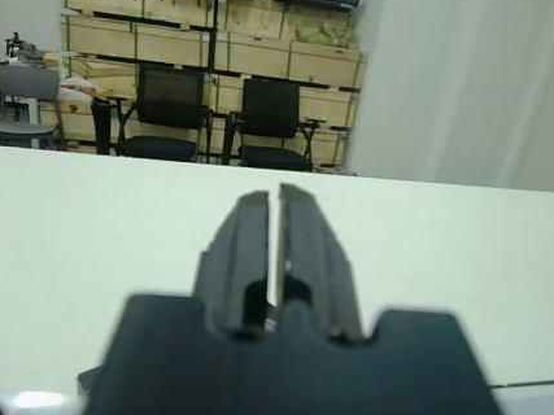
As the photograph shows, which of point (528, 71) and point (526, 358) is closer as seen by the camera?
point (526, 358)

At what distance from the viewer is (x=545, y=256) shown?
1.543 ft

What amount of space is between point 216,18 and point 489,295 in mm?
3408

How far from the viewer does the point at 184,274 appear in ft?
1.035

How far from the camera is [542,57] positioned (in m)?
2.992

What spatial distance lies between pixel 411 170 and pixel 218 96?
179.3 centimetres

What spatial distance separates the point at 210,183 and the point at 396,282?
326 millimetres

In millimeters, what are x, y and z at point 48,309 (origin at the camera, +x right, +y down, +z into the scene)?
(-151, 67, 246)

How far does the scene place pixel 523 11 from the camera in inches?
114.39

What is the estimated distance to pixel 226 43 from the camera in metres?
3.271

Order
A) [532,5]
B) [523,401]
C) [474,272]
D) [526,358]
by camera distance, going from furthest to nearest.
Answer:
1. [532,5]
2. [474,272]
3. [526,358]
4. [523,401]

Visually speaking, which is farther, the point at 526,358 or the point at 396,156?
the point at 396,156

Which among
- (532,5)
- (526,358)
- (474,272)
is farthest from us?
(532,5)

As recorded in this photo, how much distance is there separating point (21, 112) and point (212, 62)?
151.8 cm

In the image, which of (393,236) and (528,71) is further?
(528,71)

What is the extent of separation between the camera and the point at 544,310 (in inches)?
13.26

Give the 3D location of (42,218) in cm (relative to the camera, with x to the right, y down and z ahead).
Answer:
(-23.3, 1.1, 37.5)

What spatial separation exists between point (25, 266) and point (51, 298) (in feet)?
0.179

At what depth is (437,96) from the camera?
10.346 ft

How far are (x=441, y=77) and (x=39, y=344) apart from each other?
3.413 metres

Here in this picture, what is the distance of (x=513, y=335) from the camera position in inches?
11.59

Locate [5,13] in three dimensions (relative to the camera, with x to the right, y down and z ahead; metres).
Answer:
(-2.389, -1.710, 3.401)

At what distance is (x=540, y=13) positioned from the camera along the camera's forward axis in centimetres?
290.6
